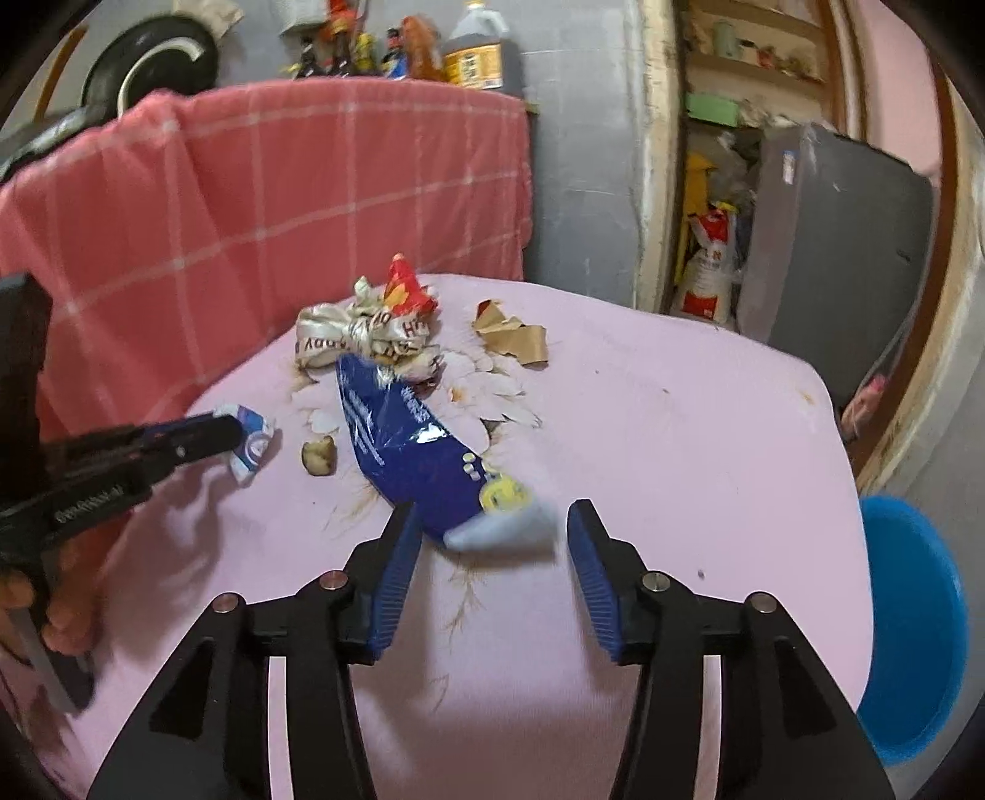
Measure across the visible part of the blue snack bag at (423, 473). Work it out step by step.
Physical size: about 3.6 cm
Opposite edges: (397, 503), (455, 438)
Apparent size = sqrt((455 - 397)^2 + (503 - 438)^2) = 87 px
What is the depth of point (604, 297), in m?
0.720
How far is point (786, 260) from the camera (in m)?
0.730
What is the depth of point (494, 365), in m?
0.252
